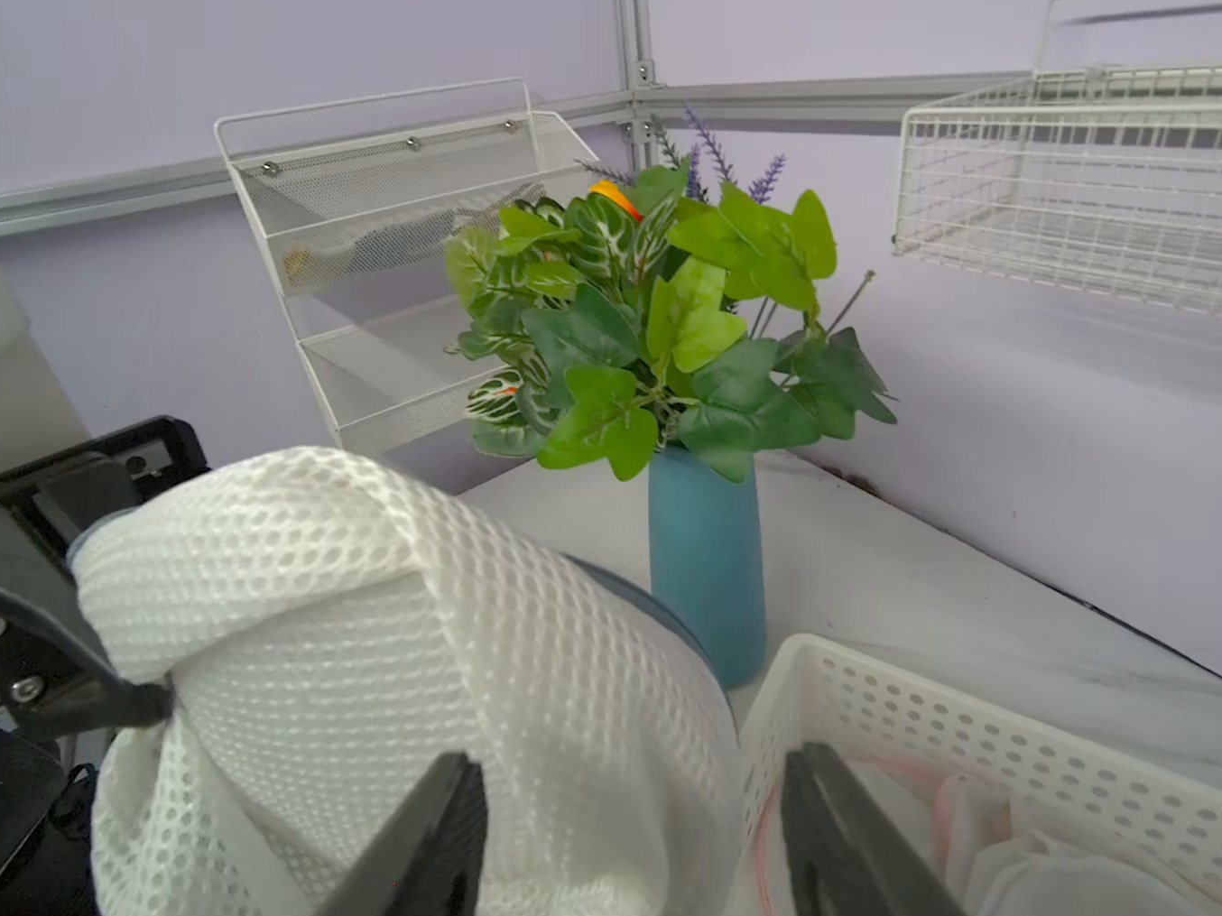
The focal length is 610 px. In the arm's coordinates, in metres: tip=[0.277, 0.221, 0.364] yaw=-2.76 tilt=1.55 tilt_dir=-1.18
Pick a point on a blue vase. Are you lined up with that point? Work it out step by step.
Blue vase: pixel (707, 556)
Spot straight below the gripper: (646, 911)
Gap right in the picture ≈ 0.038 m
Gap up in the picture ≈ 0.294 m
Picture right, in the arm's axes = (cos(yaw), sin(yaw)) = (cos(-2.76), sin(-2.76)) = (-0.928, -0.372)
Picture up, in the arm's axes = (-sin(yaw), cos(yaw)) = (0.372, -0.928)
Move = gap right · picture right + gap up · picture up = 0.038 · (-0.928, -0.372) + 0.294 · (0.372, -0.928) = (0.074, -0.287) m
Goal = tip + move = (0.277, 0.221) + (0.074, -0.287) = (0.351, -0.066) m
Length of the move = √(0.074² + (-0.287)²) = 0.296 m
Lined up (within 0.02 m)? 0.296 ≥ 0.02, so no
